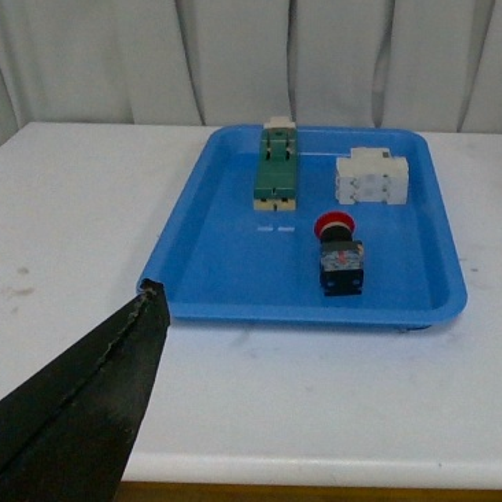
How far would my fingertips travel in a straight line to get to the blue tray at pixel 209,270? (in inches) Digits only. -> 16.5
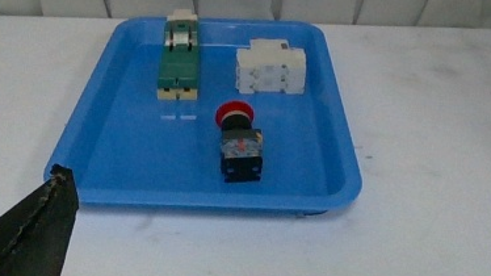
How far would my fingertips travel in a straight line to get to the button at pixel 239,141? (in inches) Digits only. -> 14.4
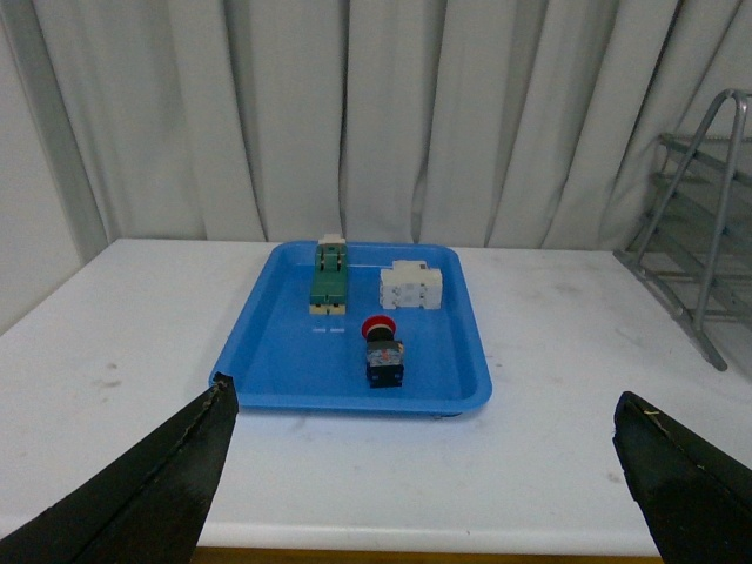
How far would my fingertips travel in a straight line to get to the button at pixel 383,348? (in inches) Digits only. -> 14.7
